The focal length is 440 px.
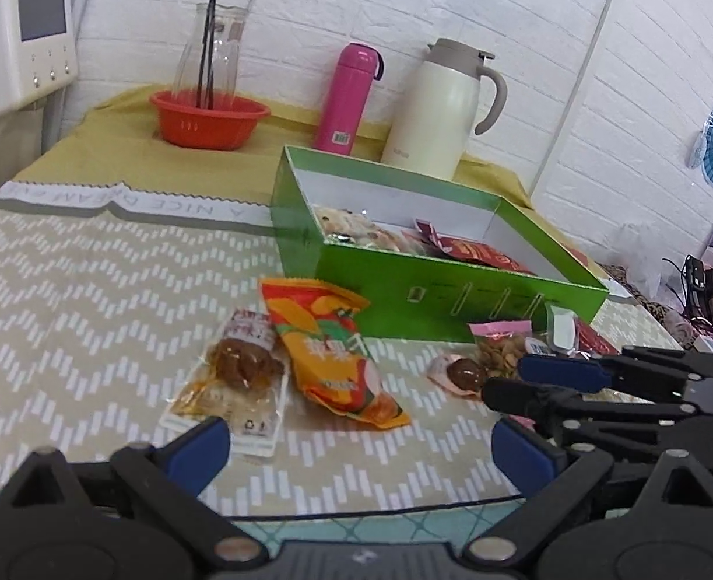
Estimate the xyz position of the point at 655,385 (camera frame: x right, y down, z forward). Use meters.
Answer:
(0.159, 0.049, 0.188)

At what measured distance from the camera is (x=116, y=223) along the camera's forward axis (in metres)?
0.334

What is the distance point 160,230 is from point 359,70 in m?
0.444

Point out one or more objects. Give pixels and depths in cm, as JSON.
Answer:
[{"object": "brown snack", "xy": [238, 378], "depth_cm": 22.0}, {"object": "pink nut pack", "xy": [500, 343], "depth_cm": 29.0}, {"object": "open green box", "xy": [442, 303], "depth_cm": 30.3}, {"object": "round brown candy", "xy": [462, 376], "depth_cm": 28.4}, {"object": "orange snack bag", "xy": [337, 361], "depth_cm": 23.6}]

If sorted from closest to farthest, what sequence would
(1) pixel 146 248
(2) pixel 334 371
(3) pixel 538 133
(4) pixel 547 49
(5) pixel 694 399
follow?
(5) pixel 694 399, (2) pixel 334 371, (1) pixel 146 248, (4) pixel 547 49, (3) pixel 538 133

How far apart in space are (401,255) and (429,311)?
0.056 metres

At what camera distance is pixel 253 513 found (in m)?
0.170

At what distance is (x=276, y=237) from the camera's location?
0.386 metres

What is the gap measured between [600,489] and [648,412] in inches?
4.08

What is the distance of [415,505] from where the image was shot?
0.647 feet

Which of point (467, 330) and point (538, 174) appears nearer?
point (467, 330)

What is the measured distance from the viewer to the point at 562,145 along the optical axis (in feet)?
2.780

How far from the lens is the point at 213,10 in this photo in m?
0.466

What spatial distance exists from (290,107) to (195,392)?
24.13 inches

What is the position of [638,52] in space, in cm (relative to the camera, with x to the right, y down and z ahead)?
(64.7, -56.8, 74.0)

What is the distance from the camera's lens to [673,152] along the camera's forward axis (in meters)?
0.914

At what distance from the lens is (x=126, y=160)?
0.456m

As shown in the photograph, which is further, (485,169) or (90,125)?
(485,169)
